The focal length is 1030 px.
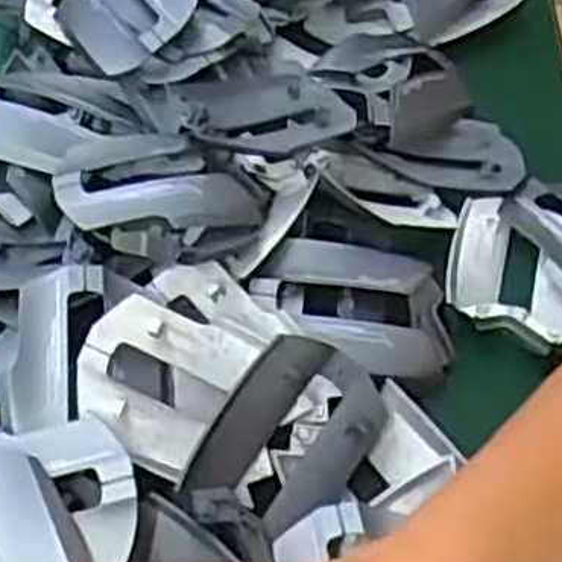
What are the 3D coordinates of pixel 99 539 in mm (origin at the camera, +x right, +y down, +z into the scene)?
(-58, 83, 331)

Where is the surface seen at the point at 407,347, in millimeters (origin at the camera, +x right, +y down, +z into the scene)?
(49, 25, 408)

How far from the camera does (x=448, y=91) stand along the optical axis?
19.55 inches

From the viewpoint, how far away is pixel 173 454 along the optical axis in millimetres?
364

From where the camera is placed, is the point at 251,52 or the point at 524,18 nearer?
the point at 251,52

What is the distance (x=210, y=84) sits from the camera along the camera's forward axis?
45.0 centimetres

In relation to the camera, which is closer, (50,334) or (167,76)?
(50,334)

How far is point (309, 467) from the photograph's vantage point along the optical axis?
1.231ft

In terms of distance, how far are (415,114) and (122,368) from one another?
0.644 ft

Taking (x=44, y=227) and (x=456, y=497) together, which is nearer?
(x=456, y=497)

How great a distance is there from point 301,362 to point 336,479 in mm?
45

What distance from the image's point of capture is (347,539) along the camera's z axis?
0.351 metres

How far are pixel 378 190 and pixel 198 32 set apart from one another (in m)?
0.107

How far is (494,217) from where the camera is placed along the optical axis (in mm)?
455

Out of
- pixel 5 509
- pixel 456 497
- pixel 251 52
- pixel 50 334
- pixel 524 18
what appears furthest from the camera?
pixel 524 18

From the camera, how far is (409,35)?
1.699ft

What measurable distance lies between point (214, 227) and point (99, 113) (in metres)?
0.091

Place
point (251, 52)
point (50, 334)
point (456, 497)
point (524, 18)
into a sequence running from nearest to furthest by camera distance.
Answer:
point (456, 497)
point (50, 334)
point (251, 52)
point (524, 18)

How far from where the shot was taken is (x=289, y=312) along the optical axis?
0.404 meters

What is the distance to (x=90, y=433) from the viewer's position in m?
0.348

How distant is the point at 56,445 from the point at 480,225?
210 millimetres

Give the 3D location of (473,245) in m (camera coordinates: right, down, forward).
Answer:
(0.082, -0.016, 0.452)

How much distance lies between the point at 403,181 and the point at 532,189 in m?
0.057
